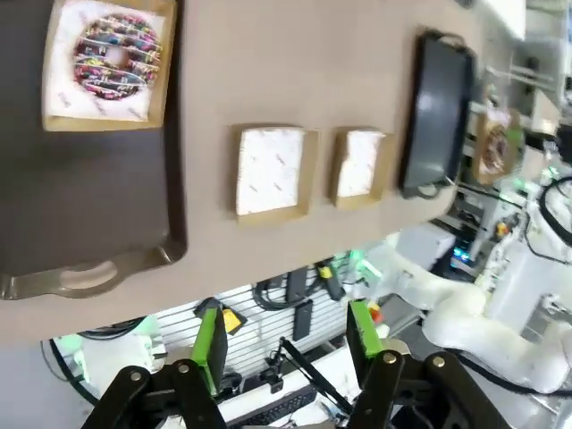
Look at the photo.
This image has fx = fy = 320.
Operator: The spot at pixel column 314, row 199 or the spot at pixel column 467, row 50, which one's closer?
Robot: the spot at pixel column 314, row 199
Operator: how far the spot at pixel column 191, row 42 from the spot at pixel column 467, row 50
(in meters)
Robot: 0.698 m
Operator: The spot at pixel column 321, row 204 — depth? (in meters)
Robot: 0.579 m
